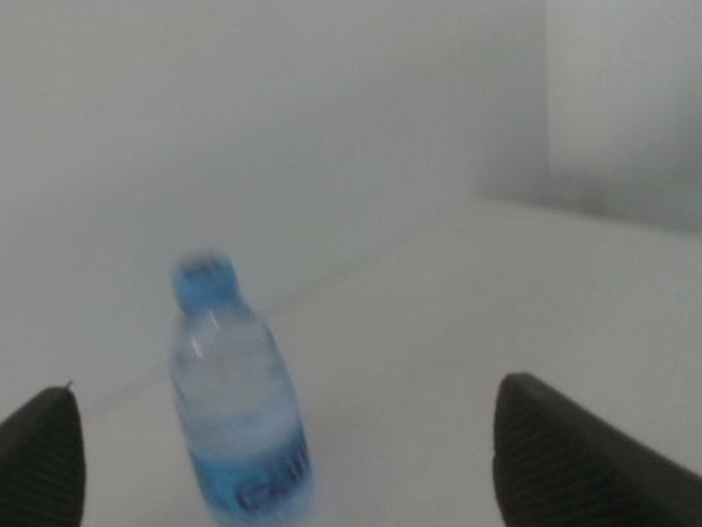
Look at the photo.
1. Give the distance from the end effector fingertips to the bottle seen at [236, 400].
Something like 8.9 in.
